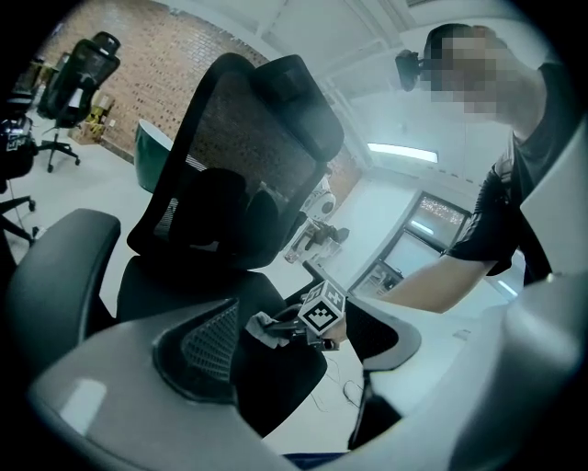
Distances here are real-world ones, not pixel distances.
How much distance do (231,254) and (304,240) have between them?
94.56 inches

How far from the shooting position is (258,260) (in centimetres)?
54.5

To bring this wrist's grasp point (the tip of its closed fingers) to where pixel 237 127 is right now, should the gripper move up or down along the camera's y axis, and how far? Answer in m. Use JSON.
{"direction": "up", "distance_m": 0.315}

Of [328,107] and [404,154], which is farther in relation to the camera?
[404,154]

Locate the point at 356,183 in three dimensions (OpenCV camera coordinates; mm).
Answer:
(1520, -1259, 3189)

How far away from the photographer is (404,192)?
7.424 ft

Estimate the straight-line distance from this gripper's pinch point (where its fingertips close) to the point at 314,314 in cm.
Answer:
17.6

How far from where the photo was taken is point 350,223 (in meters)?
2.921

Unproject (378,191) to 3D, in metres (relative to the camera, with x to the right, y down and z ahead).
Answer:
(1.816, -0.914, 2.673)

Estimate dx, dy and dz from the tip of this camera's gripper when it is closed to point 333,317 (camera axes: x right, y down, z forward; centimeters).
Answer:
(6.8, 11.1, 13.3)

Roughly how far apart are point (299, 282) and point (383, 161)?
2995 millimetres

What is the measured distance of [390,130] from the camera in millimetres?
1682

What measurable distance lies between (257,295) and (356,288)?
2.791 m

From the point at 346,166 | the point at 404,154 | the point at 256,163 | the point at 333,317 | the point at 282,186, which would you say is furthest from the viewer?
the point at 346,166

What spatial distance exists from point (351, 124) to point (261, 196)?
9.113ft

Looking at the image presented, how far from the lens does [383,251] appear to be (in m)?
2.428

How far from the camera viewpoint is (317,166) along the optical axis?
0.507 m

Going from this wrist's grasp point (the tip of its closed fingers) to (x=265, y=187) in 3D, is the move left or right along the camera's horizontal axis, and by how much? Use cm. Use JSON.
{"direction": "left", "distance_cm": 9.7}

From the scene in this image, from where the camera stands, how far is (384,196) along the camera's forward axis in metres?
2.552

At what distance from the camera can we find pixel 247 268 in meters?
0.552

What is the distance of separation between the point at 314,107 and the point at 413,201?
2904 millimetres

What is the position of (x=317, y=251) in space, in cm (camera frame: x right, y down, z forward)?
(43.1, 33.8, 262.8)

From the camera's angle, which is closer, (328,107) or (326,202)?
(328,107)

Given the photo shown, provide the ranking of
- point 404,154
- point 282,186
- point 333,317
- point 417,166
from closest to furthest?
point 333,317 → point 282,186 → point 404,154 → point 417,166

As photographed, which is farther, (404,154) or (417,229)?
(417,229)

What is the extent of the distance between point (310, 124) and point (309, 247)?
2.434 m

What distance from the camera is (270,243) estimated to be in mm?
513
